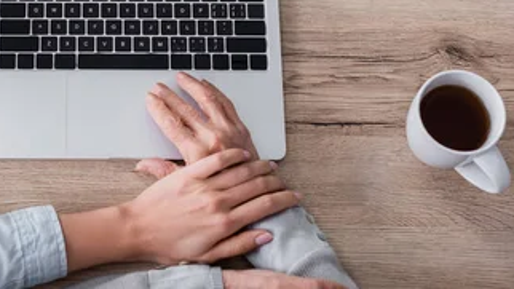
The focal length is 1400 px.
Not the pixel distance, the real one: how far is the white ceramic cup at (x=463, y=162) from the laptop keyboard at (x=133, y=23)?
~0.34 meters.
Along the viewing direction, how far away is the point at (x=332, y=91)?
~1.40 meters.
Where along the depth axis is the white ceramic cup at (x=463, y=162), counting from the camera?
~1.33 meters.
